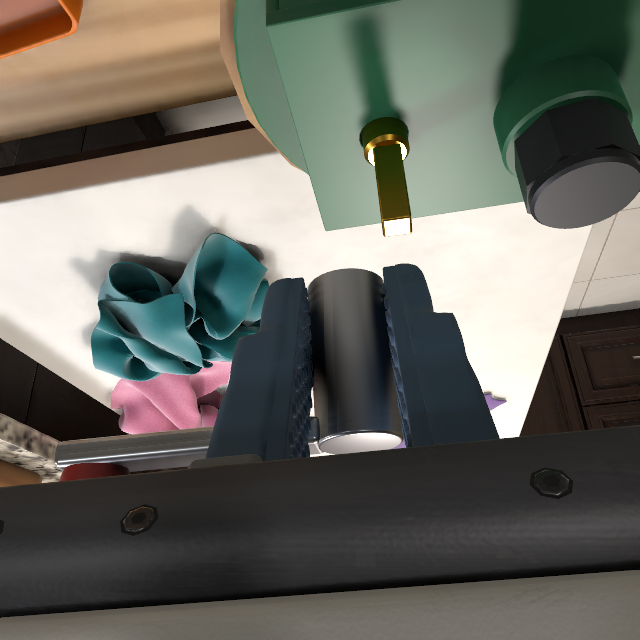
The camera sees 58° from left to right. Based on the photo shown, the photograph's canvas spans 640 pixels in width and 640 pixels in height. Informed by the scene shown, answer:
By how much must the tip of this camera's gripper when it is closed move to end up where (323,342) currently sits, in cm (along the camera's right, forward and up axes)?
(-0.7, -1.5, -1.1)

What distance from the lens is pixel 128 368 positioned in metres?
0.648

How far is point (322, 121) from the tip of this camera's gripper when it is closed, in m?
0.064

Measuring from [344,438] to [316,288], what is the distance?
4.2cm

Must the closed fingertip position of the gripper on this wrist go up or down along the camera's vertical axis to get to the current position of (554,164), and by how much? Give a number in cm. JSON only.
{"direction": "up", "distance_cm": 3.8}

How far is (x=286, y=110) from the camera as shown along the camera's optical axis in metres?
0.222

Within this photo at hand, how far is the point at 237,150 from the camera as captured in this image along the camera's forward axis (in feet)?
1.347

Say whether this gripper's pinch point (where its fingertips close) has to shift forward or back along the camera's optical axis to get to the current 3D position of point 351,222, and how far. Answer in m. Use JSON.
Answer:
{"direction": "forward", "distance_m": 0.070}

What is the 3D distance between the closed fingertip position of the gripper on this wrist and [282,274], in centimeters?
37.8

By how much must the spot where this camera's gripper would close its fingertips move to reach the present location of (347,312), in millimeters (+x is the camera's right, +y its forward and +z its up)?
(-1, -14, -3)

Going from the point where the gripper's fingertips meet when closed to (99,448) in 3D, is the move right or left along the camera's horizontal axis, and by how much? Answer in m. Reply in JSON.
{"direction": "left", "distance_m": 0.063}

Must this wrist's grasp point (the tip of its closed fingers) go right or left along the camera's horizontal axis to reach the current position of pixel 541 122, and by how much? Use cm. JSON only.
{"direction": "right", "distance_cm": 5.6}

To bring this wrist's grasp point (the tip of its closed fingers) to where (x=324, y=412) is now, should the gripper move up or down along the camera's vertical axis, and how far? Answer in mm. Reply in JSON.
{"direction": "down", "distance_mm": 28}

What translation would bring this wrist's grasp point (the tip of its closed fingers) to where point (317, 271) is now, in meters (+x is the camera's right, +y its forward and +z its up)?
(-0.010, 0.372, 0.040)

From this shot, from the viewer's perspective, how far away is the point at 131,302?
504 mm

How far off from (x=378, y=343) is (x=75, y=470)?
82 millimetres

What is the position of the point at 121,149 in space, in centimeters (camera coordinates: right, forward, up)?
(-17.0, 49.6, 14.6)

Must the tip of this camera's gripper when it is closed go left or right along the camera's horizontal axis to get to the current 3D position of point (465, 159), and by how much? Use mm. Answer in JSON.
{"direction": "right", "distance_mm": 44}

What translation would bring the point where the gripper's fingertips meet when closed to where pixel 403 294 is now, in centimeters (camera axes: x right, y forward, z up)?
(1.3, -2.3, 0.1)

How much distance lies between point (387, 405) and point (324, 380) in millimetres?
17
